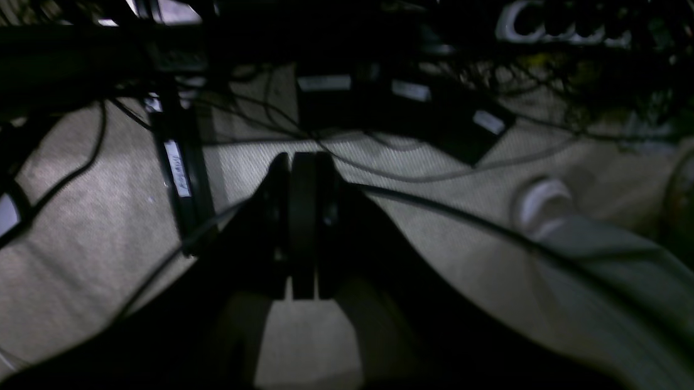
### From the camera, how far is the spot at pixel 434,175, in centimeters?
Depth: 61.3 centimeters.

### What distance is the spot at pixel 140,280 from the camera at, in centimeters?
It's roughly 64.4 centimeters from the lens.

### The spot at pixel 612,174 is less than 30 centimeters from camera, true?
No.

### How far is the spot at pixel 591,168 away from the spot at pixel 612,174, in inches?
About 1.8 inches.

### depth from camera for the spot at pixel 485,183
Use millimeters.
Around 623 millimeters.

